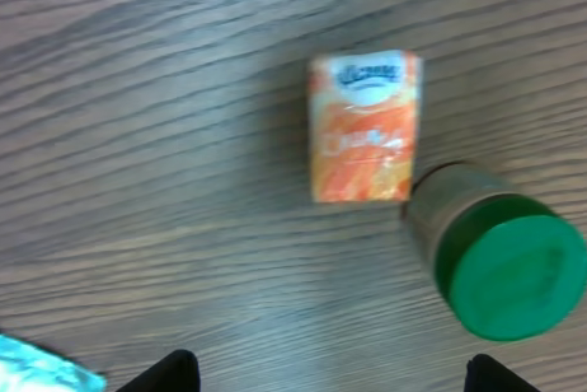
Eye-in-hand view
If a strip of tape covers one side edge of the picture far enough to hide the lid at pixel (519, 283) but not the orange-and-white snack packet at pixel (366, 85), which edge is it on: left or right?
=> right
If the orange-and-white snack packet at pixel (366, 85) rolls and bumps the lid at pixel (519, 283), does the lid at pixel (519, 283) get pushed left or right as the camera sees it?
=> right
